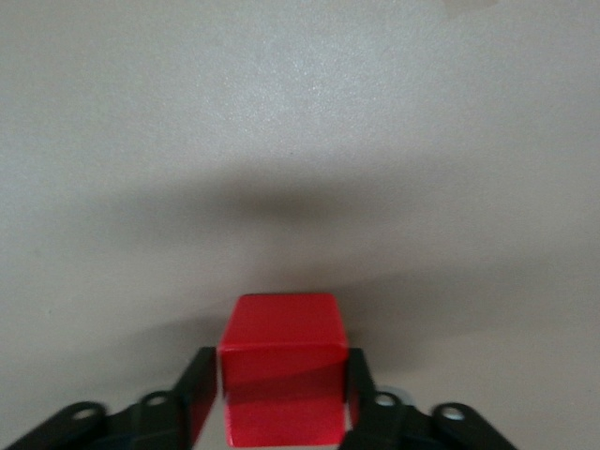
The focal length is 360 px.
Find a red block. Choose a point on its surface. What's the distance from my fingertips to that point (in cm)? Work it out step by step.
Where the fingertips would meet: at (280, 366), depth ≈ 16.4 cm
Red block: at (284, 344), depth ≈ 13.8 cm
Forward = object depth − fingertip depth = 13.8 − 16.4 = -2.6 cm
Right of the fingertips ≈ 0.3 cm
Down from the fingertips ≈ -1.8 cm
Total distance = √(forward² + right² + down²) = √((-2.6)² + 0.3² + (-1.8)²) = 3.2 cm
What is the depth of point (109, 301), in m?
0.181
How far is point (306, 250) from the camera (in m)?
0.177
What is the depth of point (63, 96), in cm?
15.8
